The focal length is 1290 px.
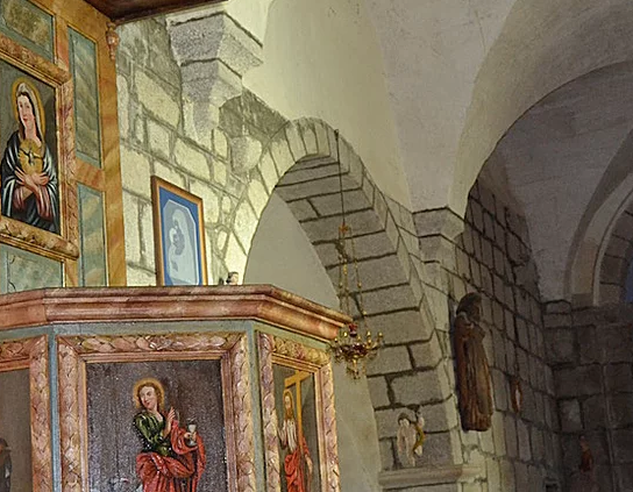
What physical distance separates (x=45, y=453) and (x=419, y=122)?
5.63 meters

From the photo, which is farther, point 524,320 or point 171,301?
point 524,320

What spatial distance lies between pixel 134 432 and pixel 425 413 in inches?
217

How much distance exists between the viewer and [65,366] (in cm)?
283

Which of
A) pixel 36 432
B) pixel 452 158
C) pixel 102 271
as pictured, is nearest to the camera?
pixel 36 432

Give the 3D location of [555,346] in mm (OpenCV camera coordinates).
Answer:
(2315, 969, 12478)

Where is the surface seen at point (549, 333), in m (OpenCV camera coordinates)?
(2.26, 0.85, 12.50)

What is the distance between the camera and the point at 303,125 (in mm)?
6554

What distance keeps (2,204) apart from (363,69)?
4431 mm

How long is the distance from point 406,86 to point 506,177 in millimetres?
3930

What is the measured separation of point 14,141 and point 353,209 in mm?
3963

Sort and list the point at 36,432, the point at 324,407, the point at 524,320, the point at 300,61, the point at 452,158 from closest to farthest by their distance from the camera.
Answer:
the point at 36,432, the point at 324,407, the point at 300,61, the point at 452,158, the point at 524,320

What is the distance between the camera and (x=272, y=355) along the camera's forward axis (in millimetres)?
3041

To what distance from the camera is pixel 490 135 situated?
28.5ft

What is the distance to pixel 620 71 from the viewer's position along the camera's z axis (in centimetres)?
1085

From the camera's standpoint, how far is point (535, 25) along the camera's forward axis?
26.7ft

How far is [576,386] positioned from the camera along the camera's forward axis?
12411 millimetres

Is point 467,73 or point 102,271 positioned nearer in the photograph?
point 102,271

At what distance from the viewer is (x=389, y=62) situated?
8077mm

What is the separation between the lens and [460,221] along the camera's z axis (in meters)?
8.44

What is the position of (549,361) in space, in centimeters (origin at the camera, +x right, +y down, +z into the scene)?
(226, 111, 1246)

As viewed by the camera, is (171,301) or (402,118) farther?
(402,118)

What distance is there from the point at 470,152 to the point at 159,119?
3.86 m
